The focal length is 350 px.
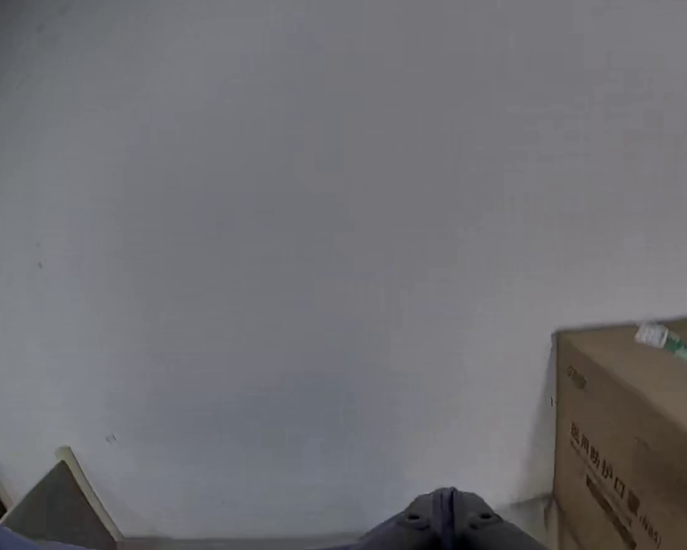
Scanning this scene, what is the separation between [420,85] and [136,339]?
0.832 m

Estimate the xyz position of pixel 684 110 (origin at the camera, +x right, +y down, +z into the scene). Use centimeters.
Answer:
(73.7, -46.1, 51.9)

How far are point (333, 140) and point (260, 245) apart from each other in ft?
0.812

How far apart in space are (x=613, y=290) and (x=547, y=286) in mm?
169

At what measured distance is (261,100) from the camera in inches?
27.10

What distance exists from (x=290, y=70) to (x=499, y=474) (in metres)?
1.039

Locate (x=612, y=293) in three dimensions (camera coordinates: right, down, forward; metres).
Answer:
(0.579, 0.016, 0.620)

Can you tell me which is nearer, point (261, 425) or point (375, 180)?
point (375, 180)

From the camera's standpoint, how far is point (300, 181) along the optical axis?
0.695 meters

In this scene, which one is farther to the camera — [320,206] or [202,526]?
[202,526]

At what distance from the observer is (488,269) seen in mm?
661

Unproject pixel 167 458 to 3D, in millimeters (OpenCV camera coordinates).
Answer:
(-516, 453, 829)

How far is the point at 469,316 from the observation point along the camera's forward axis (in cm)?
67.8

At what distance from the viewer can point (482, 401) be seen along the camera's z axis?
697 mm

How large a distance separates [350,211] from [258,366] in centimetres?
37.7

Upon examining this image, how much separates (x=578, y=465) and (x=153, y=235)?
1.064m

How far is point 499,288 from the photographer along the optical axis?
662mm

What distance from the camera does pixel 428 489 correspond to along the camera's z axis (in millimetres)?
740

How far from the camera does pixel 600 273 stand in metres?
0.619

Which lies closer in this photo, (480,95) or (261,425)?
(480,95)

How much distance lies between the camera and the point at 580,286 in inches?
24.89
